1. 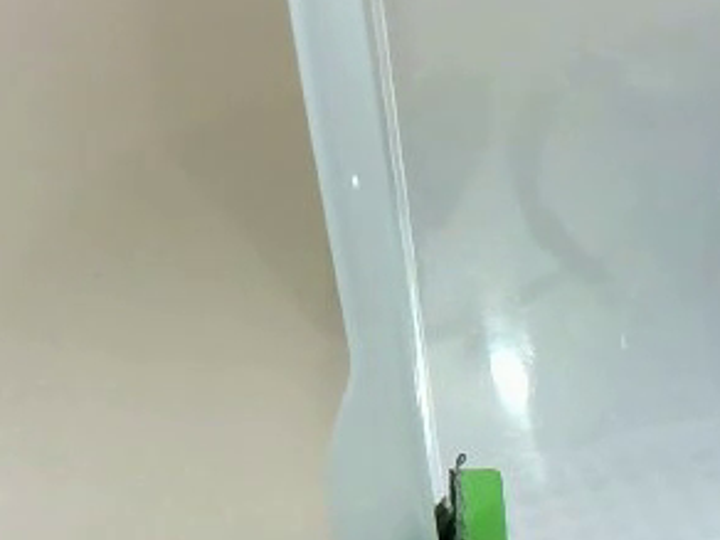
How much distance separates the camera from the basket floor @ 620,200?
Approx. 19.3 centimetres.
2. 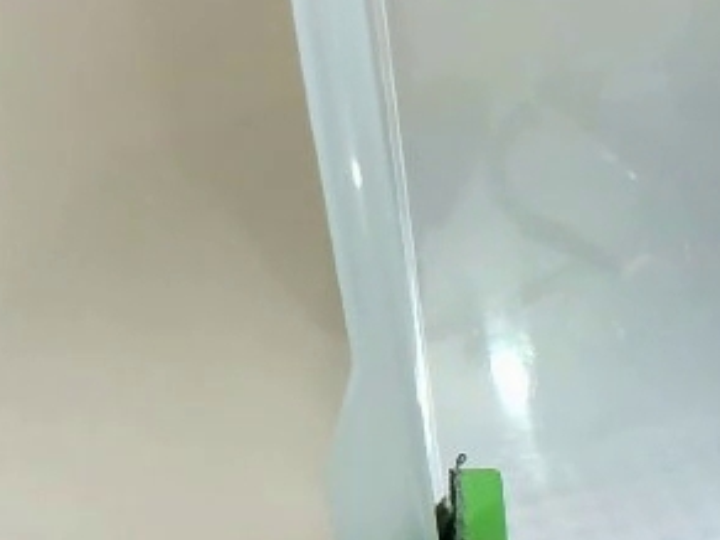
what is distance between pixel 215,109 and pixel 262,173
Approx. 2.1 centimetres.
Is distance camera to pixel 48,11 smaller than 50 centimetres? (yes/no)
Yes.
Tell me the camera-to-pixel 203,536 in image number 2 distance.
Approx. 30.9 centimetres.
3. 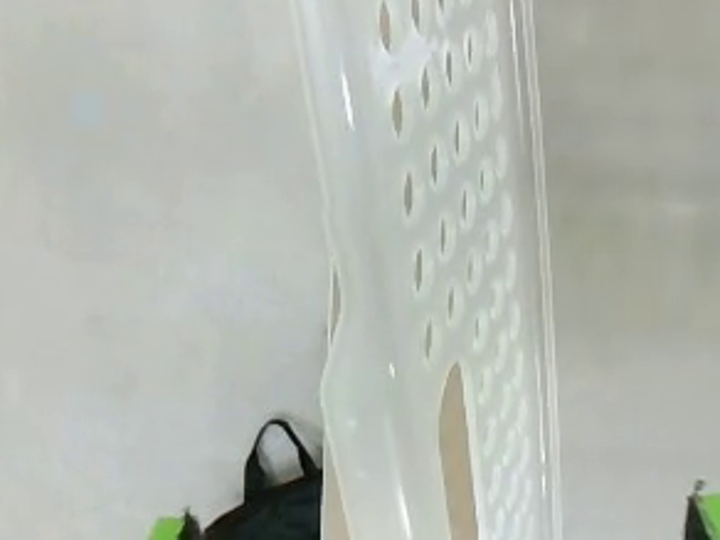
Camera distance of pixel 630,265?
Approx. 19.4 centimetres.
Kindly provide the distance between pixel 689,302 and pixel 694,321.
Approx. 0.6 centimetres.
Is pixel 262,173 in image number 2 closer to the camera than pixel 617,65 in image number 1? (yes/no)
No.
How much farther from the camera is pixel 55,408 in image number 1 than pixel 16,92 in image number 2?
5.7 centimetres.
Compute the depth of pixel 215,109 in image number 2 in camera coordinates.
Approx. 22.7 centimetres.
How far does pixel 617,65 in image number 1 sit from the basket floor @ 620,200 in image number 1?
Approx. 3.1 centimetres.
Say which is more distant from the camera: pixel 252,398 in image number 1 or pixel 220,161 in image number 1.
Pixel 252,398 in image number 1.
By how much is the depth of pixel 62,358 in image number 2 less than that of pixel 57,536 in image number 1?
4.4 centimetres.
